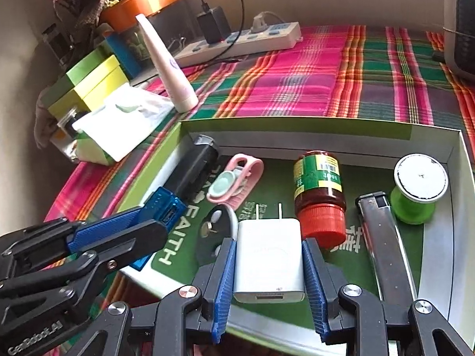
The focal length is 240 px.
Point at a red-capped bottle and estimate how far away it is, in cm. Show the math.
Location: (320, 192)
Edge pixels: (294, 200), (344, 199)
Apparent size = √((344 - 294)² + (200 - 199)²) = 50 px
Physical size ≈ 3.0 cm
Distance = focal length × physical size / apparent size = 240 × 3.0 / 50 = 14.4 cm
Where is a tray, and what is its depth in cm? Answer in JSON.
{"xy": [461, 235], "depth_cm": 10.8}
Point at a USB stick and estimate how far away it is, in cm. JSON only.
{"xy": [164, 206], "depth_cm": 13.6}
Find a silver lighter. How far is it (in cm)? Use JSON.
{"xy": [386, 247], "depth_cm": 12.2}
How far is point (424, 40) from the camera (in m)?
0.279
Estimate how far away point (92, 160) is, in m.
0.284
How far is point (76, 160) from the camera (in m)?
0.381
